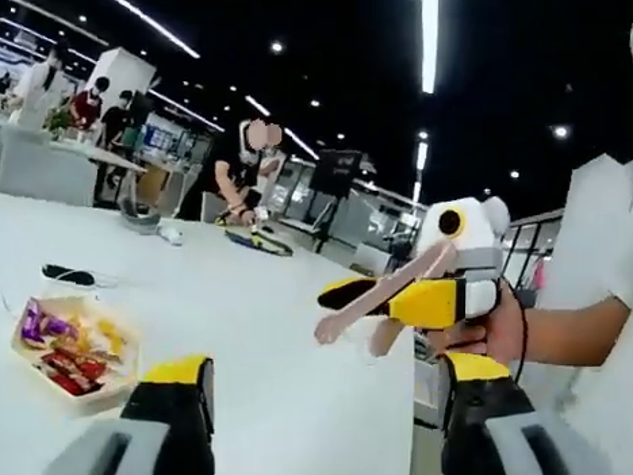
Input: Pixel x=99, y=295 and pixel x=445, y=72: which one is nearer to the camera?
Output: pixel x=99, y=295
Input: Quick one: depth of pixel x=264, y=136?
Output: 160.1 cm
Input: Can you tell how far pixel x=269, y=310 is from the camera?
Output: 75.7 cm
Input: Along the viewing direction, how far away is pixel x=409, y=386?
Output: 59.8 cm
